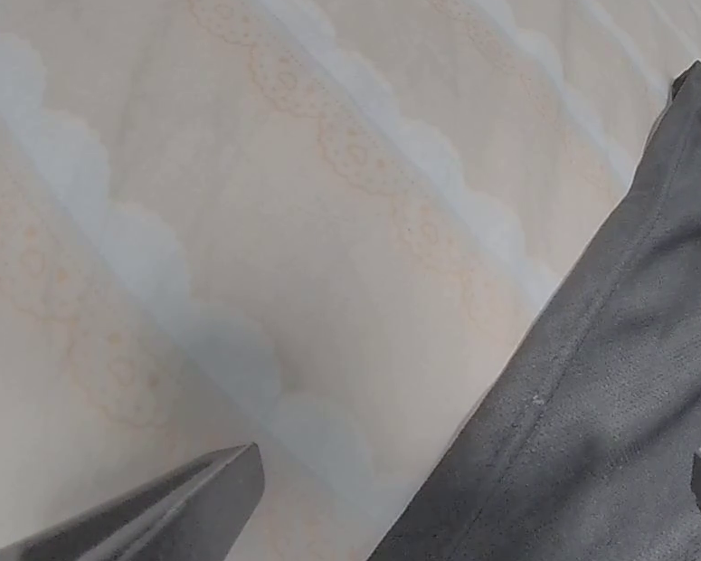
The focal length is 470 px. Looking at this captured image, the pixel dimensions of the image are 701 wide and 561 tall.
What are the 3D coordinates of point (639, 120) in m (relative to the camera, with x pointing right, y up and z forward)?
(0.131, 0.074, 0.180)

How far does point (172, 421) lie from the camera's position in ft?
0.317

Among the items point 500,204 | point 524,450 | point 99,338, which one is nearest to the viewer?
point 99,338

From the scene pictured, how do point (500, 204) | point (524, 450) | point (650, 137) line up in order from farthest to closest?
point (650, 137) → point (500, 204) → point (524, 450)

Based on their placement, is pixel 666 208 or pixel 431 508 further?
pixel 666 208

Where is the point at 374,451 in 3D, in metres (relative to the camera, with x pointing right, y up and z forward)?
(0.005, -0.040, 0.109)

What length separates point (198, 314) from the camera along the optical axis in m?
0.104

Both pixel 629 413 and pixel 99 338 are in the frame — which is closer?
pixel 99 338

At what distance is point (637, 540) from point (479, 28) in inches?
7.47

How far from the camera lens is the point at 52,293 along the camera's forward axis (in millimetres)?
94

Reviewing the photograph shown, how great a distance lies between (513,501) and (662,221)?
0.122m

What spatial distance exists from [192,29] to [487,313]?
0.114 metres

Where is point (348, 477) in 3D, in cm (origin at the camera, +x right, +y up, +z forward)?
(-0.2, -4.5, 10.5)

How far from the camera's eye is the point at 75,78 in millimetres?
105

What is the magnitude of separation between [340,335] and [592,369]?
3.10 inches

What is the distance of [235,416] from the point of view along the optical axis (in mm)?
101

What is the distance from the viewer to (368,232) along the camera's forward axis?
0.401ft

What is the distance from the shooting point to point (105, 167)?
10.4cm

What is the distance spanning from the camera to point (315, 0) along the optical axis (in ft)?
0.446

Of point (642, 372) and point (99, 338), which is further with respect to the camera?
point (642, 372)

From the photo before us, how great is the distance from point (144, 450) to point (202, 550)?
0.078 feet

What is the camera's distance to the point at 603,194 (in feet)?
0.516

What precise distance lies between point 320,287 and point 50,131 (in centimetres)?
7.4
